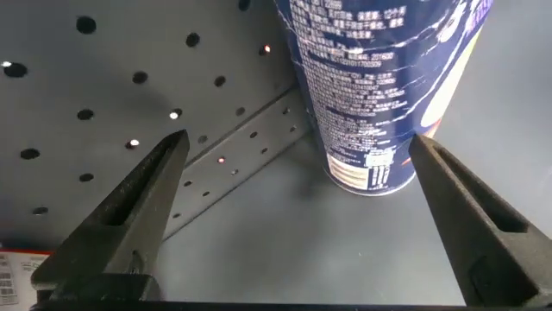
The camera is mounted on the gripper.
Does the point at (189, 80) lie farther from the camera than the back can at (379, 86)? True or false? true
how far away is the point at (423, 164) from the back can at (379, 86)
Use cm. 3.9 cm
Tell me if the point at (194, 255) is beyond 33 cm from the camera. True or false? false
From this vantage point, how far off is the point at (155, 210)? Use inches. 3.7 in
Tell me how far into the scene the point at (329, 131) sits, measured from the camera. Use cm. 13.4 cm
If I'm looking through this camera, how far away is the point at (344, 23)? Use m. 0.078 m
